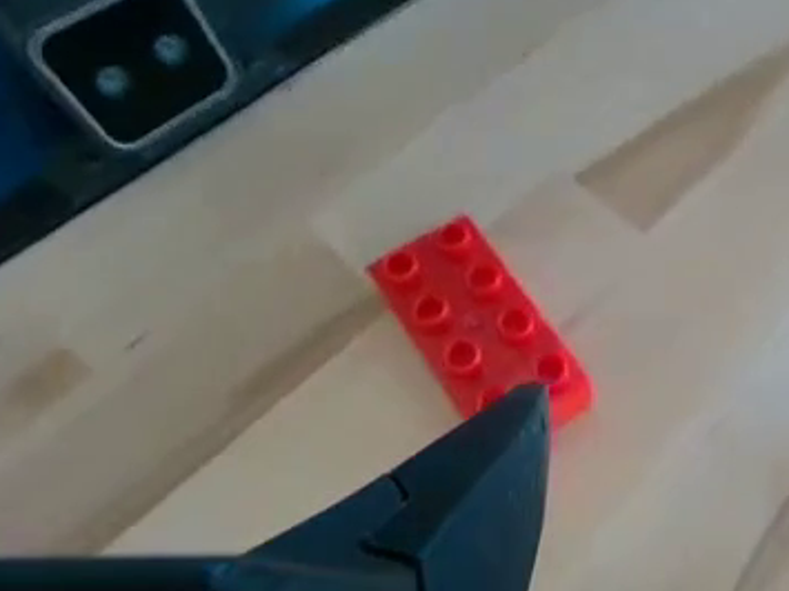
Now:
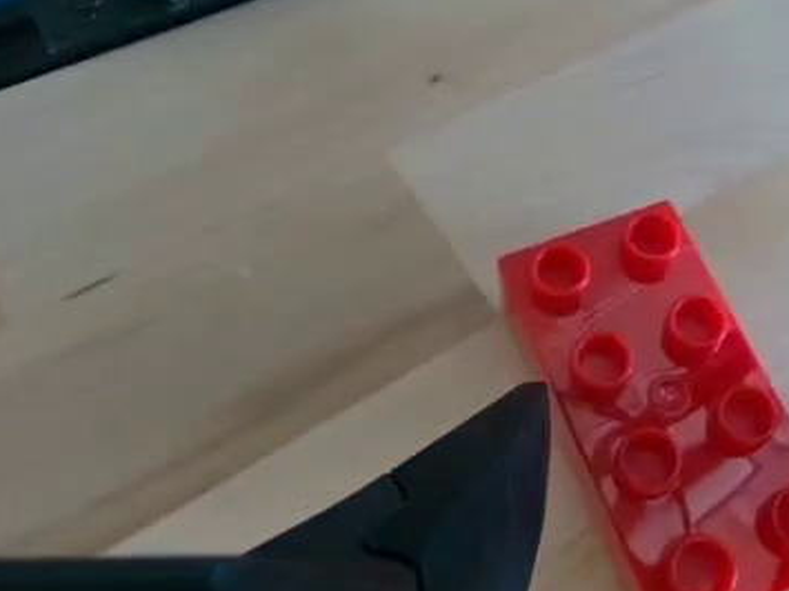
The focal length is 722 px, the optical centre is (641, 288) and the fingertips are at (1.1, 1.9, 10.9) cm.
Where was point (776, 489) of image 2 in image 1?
[537, 357]
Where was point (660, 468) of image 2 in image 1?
[468, 359]
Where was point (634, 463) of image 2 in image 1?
[454, 359]
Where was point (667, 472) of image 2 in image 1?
[473, 360]
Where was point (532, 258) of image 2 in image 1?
[383, 263]
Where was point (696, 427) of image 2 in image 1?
[488, 333]
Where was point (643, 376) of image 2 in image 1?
[455, 313]
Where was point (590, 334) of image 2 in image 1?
[421, 297]
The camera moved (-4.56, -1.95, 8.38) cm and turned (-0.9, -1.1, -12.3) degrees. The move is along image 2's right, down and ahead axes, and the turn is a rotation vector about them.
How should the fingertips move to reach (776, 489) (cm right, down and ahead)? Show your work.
Match in image 1: (537, 357)
Lens distortion: small
With the camera's turn undone = (537, 357) rotated by (0.9, 1.1, 12.3) degrees = (540, 323)
Parallax in x = 540 - 776 = -236 px
Pixels from centre = 540 - 641 = -101 px
Depth = (focal length * move right - pixels from centre * move ahead) / parallax = (722 * (-4.56) - (-101) * 8.38) / (-236) = (-3292.32 - (-846.38)) / (-236) = -2445.94 / (-236) = 10.4 cm
Right of the camera = (x - centre x) * depth / focal length = (776 - 641) * 10.4 / 722 = 1.9 cm
Down from the camera = (y - centre y) * depth / focal length = (489 - 288) * 10.4 / 722 = 2.9 cm
From the fingertips = (right, down, depth) - fingertips = (1.9, 2.9, 10.4) - (1.1, 1.9, 10.9) = (0.8, 1.0, -0.5) cm
Between the fingers? yes
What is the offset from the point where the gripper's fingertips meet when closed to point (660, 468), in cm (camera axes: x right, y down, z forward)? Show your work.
Match in image 1: (468, 359)
Lens distortion: small
With the camera's turn undone = (468, 359) rotated by (0.9, 1.1, 12.3) degrees = (473, 311)
Parallax in x = 473 - 660 = -187 px
Pixels from centre = 473 - 641 = -168 px
Depth = (focal length * move right - pixels from centre * move ahead) / parallax = (722 * (-4.56) - (-168) * 8.38) / (-187) = (-3292.32 - (-1407.84)) / (-187) = -1884.48 / (-187) = 10.1 cm
Right of the camera = (x - centre x) * depth / focal length = (660 - 641) * 10.1 / 722 = 0.3 cm
Down from the camera = (y - centre y) * depth / focal length = (468 - 288) * 10.1 / 722 = 2.5 cm
From the fingertips = (right, down, depth) - fingertips = (0.3, 2.5, 10.1) - (1.1, 1.9, 10.9) = (-0.8, 0.6, -0.8) cm
Between the fingers? yes
